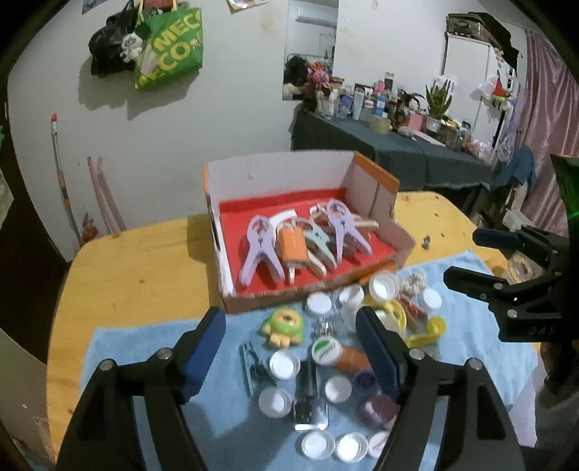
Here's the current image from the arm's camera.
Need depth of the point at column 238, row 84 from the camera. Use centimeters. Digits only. 86.1
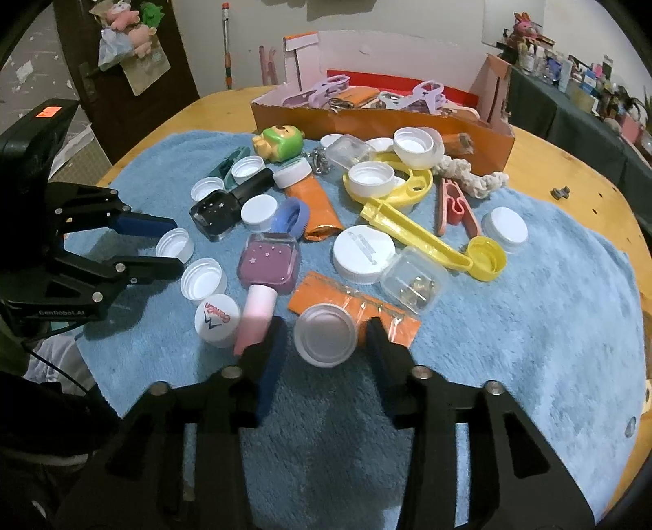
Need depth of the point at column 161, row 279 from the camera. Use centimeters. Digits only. 15.2
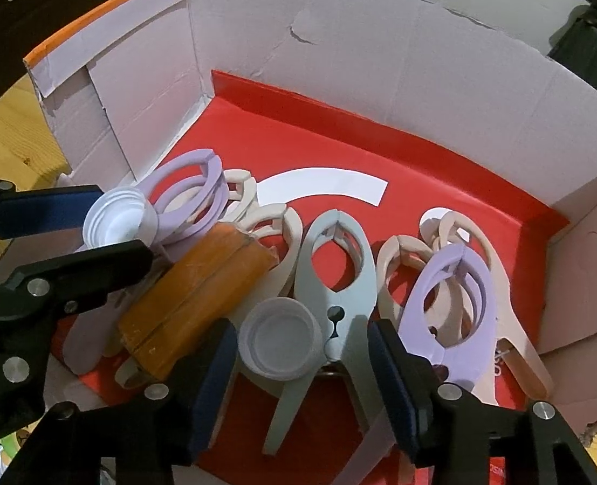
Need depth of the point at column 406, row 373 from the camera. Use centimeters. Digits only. 8.1
